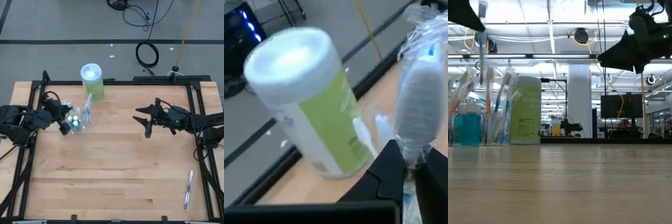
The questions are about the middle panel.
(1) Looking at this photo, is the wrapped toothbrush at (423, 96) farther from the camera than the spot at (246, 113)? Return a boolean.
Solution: false
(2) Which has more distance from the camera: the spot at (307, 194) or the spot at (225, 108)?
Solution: spot at (225, 108)
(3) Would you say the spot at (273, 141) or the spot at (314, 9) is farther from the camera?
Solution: spot at (314, 9)
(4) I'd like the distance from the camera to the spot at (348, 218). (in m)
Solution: 0.04
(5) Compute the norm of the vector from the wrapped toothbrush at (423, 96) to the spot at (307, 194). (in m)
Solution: 0.38
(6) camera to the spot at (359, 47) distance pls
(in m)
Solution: 2.18
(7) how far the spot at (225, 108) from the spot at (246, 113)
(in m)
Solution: 0.23
